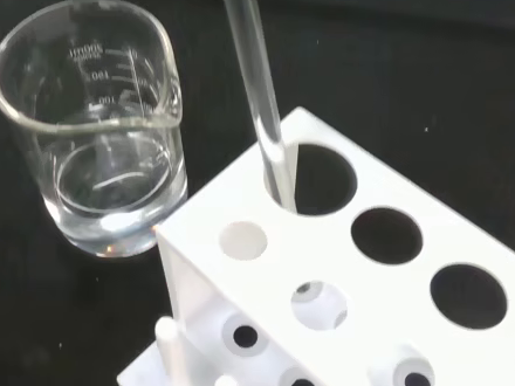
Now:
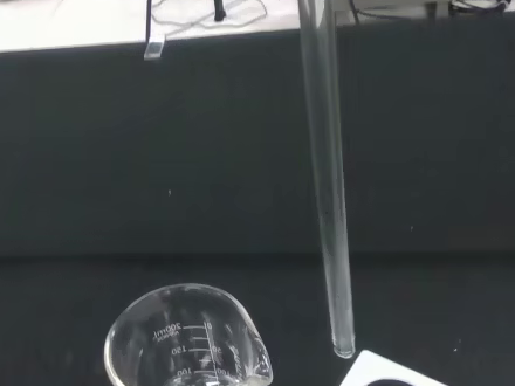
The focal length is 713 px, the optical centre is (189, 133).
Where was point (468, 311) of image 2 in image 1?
[456, 90]
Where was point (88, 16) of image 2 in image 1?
out of view
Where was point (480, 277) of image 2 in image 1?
[484, 55]
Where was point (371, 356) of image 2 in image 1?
[305, 116]
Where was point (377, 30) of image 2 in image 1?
out of view
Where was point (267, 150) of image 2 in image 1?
out of view
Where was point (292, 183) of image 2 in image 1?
out of view
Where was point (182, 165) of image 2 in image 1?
out of view
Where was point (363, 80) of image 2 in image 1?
out of view
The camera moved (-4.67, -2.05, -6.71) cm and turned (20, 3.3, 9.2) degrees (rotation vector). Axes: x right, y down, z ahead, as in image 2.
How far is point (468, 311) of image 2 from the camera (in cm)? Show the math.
Same point in image 1: (456, 90)
Lens distortion: small
Without the rotation = (456, 90) rotated by (-20, -3.3, -9.2) degrees = (427, 302)
Parallax in x = 427 - 468 = -41 px
Pixels from centre = 427 - 189 = 238 px
Depth = (focal length · move right - pixels from centre · move ahead) / parallax = (713 · (-4.67) - 238 · (-6.71)) / (-41) = (-3329.71 - (-1596.98)) / (-41) = -1732.73 / (-41) = 42.3 cm
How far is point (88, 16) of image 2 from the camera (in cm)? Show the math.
Same point in image 1: out of view, so can't triangulate
Depth by eye ≈ 273.1 cm
